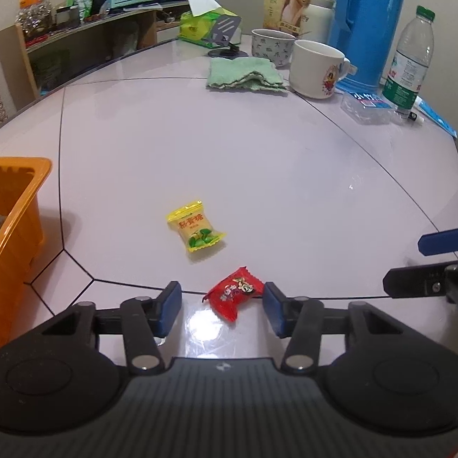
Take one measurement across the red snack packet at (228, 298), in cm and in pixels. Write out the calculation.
Physical size ≈ 3.7 cm
Opposite edges: (215, 312), (252, 274)
Apparent size = √((252 − 215)² + (312 − 274)²) = 53 px
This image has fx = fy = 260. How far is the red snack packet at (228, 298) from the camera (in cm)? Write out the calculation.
Distance from the camera = focal length × physical size ÷ apparent size = 260 × 3.7 ÷ 53 = 18.2 cm
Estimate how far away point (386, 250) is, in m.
0.213
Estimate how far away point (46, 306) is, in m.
0.163
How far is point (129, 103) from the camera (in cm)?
33.9
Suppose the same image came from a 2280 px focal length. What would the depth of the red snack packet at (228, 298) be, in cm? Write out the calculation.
Distance from the camera = focal length × physical size ÷ apparent size = 2280 × 3.7 ÷ 53 = 159.2 cm
